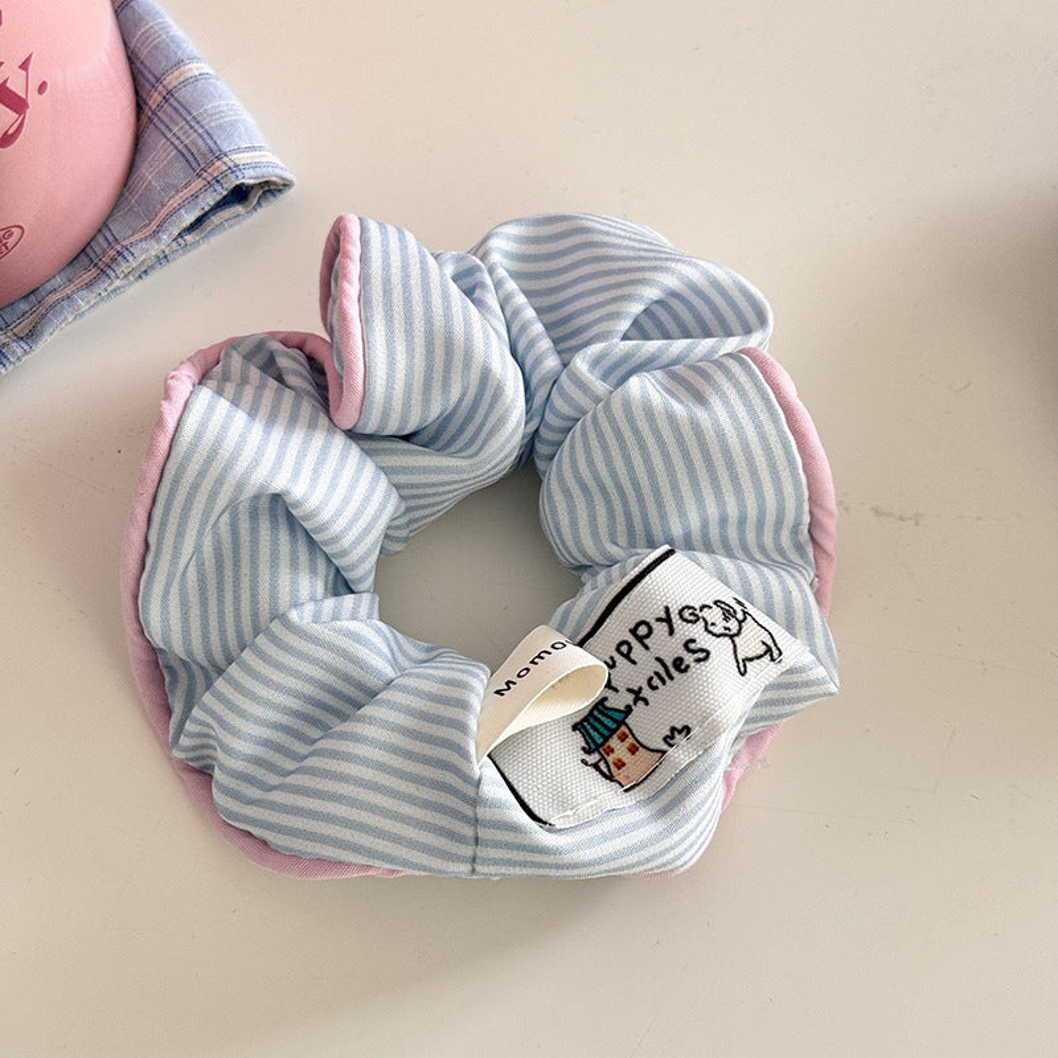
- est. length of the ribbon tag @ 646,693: 1.9in
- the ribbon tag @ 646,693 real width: 1.0in
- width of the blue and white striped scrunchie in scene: 4.8in
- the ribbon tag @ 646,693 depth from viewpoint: 11.6in
